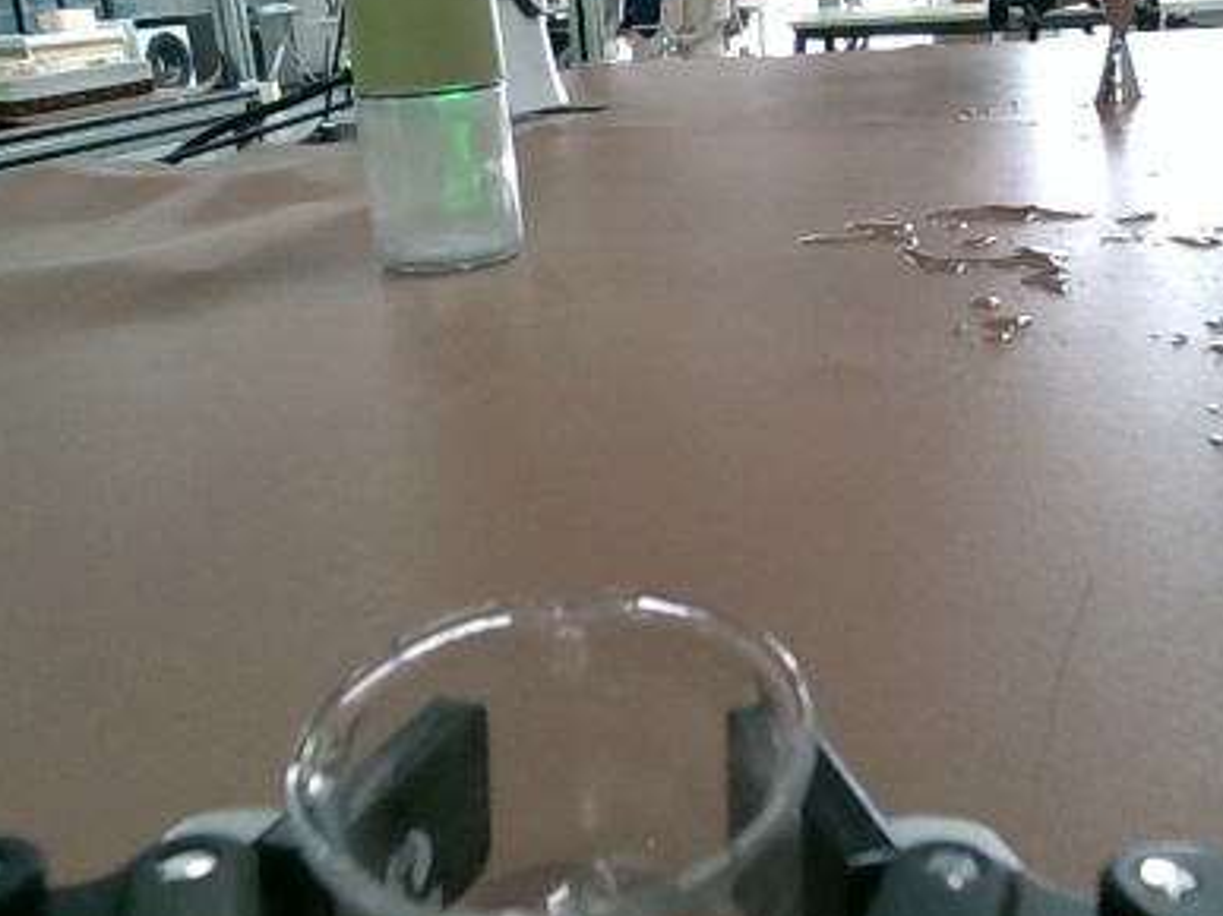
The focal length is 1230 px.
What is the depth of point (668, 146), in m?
0.92
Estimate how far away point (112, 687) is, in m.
0.24
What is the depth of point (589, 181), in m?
0.79
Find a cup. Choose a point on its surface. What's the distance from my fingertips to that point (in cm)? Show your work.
Where the fingertips would meet: at (619, 754), depth ≈ 16.4 cm
Cup: at (548, 807), depth ≈ 15.5 cm
Forward = object depth − fingertip depth = 15.5 − 16.4 = -0.9 cm
Right of the fingertips ≈ -0.8 cm
Down from the fingertips ≈ 0.3 cm
Straight-line distance = √(forward² + right² + down²) = √((-0.9)² + (-0.8)² + 0.3²) = 1.2 cm
